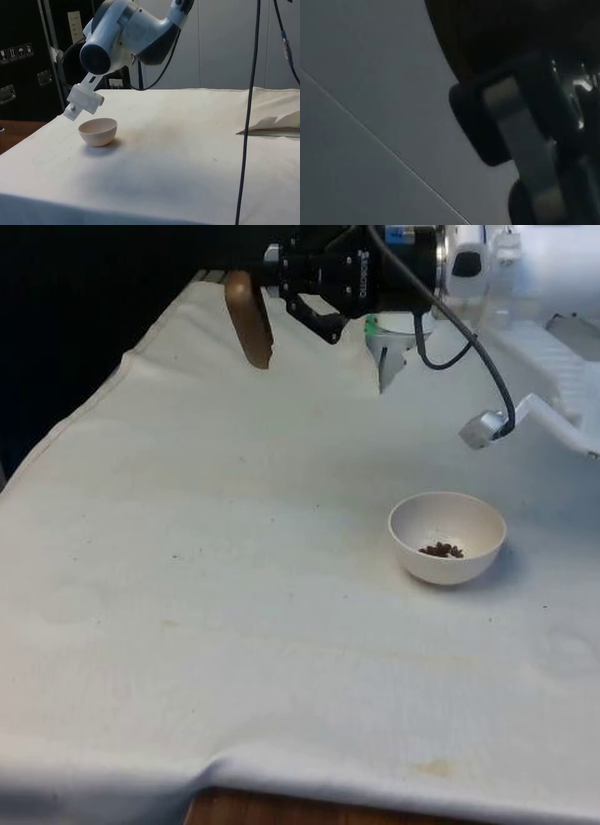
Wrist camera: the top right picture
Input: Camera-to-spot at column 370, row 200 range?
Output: The camera is 1.44 m from the spot at column 370, row 200.
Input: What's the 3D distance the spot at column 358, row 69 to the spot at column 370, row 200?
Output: Somewhere around 0.31 m.
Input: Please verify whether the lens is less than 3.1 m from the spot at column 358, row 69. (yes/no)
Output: yes
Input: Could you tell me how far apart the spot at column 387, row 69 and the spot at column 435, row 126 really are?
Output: Straight line: 0.16 m.
